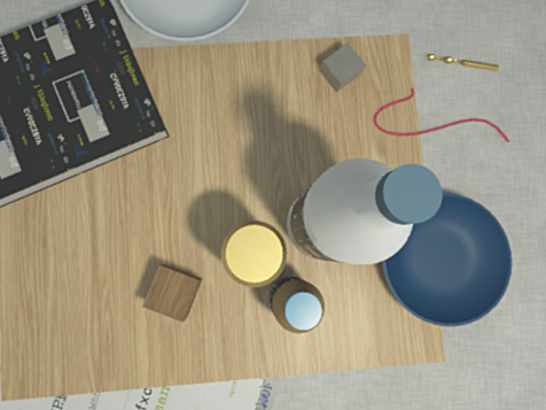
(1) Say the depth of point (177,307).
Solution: From where the picture was taken, point (177,307) is about 51.1 cm away.
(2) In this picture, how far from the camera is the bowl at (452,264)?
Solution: Measured from the camera, the bowl at (452,264) is 56.8 cm away.
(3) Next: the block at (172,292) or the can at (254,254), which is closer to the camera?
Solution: From the camera's viewpoint, the closer of the block at (172,292) and the can at (254,254) is the can.
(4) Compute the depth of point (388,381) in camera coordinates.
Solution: Point (388,381) lies at roughly 55.8 cm from the camera.
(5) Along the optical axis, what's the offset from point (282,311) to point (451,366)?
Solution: The difference in camera distance, point (451,366) minus point (282,311), is 10.0 cm.
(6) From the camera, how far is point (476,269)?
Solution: Relative to the camera, point (476,269) sits at a depth of 56.7 cm.
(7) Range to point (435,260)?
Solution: The depth at point (435,260) is 56.7 cm.
